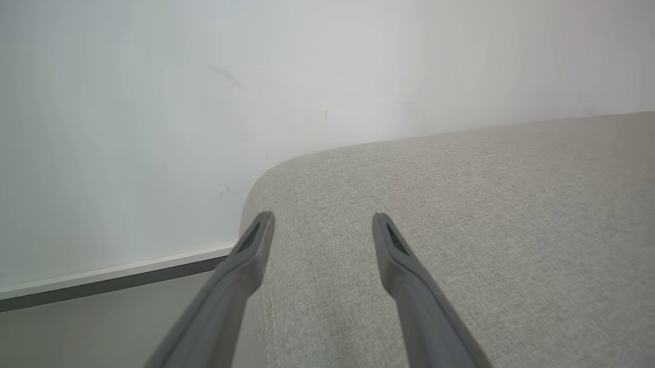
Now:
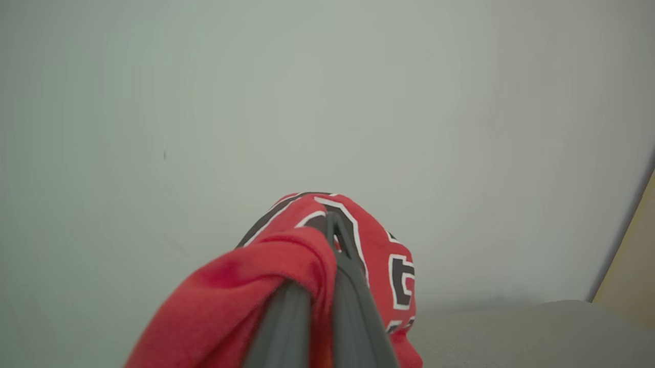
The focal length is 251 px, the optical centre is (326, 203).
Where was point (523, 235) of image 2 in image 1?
[583, 23]
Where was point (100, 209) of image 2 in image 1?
[105, 25]
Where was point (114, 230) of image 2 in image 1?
[129, 52]
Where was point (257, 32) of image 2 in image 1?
out of view
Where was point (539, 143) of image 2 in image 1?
out of view
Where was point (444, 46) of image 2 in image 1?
out of view
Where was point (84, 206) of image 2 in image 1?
[86, 23]
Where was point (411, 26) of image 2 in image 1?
out of view
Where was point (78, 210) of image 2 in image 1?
[80, 30]
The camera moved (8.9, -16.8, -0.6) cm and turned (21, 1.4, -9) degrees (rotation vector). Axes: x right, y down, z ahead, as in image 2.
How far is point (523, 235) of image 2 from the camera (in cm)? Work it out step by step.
Same point in image 1: (583, 23)
Lens distortion: too large to triangulate
Depth by eye ≈ 59.1 cm
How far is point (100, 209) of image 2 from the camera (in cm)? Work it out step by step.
Same point in image 1: (105, 25)
Lens distortion: too large to triangulate
Depth by eye ≈ 40.0 cm
